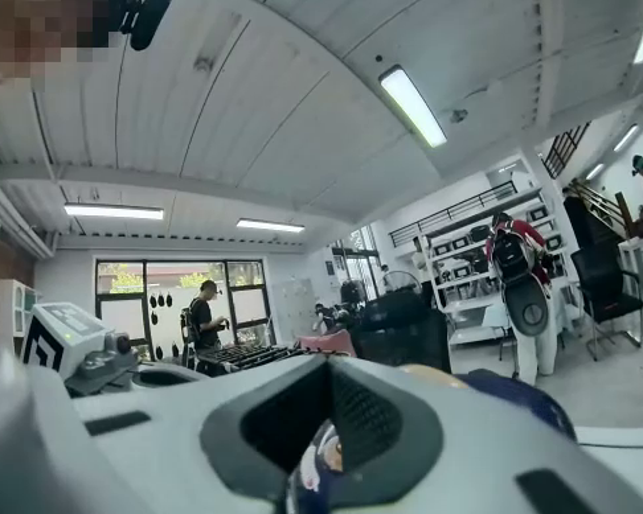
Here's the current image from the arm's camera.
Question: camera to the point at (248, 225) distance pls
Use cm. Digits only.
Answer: 294.1

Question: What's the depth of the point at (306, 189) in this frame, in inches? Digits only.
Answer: 115.6

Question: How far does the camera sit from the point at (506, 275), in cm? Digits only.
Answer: 123.8

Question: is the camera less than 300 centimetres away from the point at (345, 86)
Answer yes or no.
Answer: Yes

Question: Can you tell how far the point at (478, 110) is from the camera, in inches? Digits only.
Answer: 67.0

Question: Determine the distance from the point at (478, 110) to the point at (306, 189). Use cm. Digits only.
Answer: 255.4

